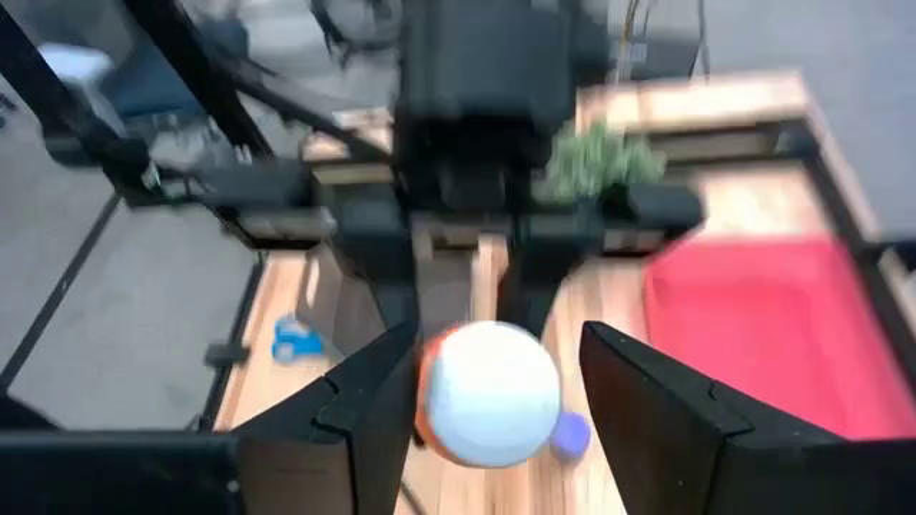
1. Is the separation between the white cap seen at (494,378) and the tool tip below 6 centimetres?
yep
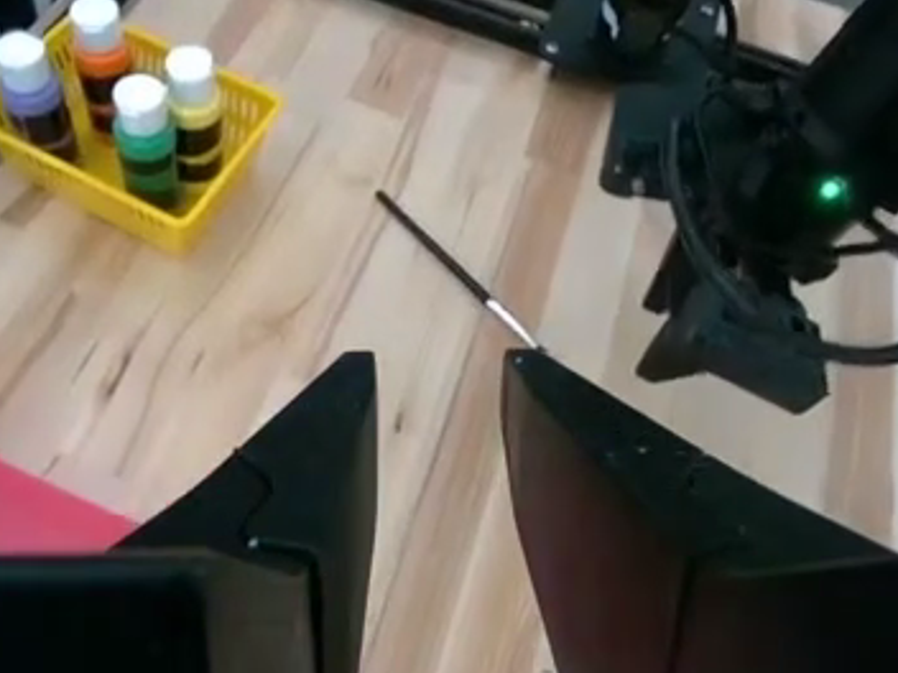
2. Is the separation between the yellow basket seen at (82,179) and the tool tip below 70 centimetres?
yep
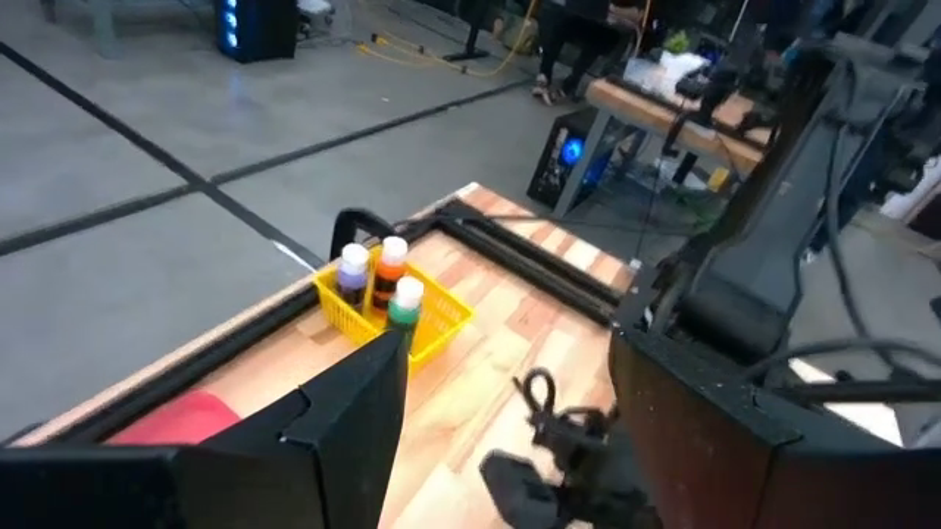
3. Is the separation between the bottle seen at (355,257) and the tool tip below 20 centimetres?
nope
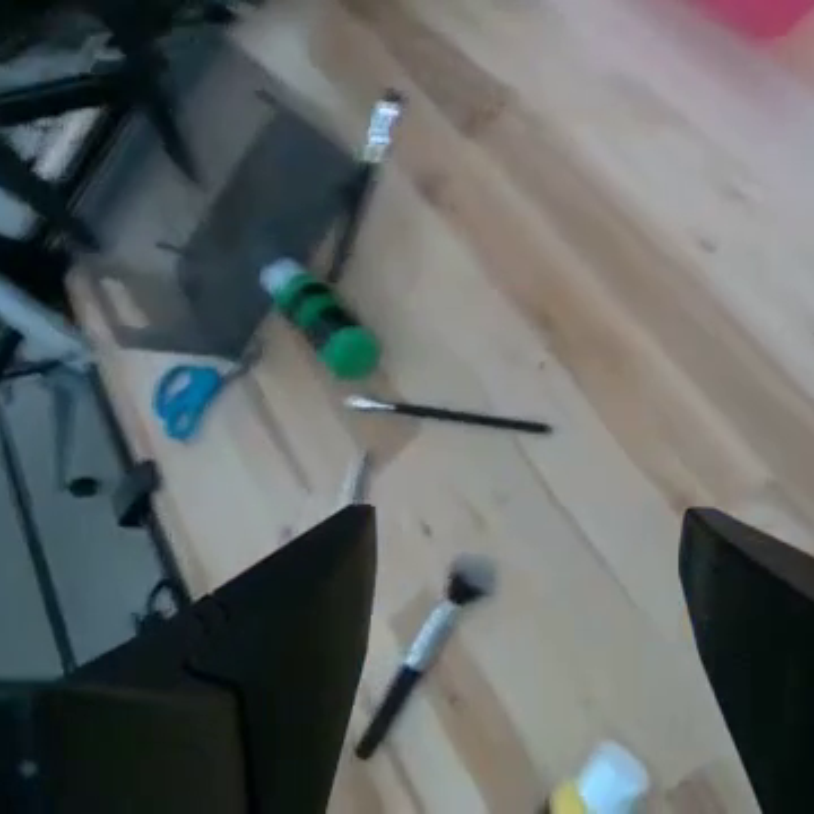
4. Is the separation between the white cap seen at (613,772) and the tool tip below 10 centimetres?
nope
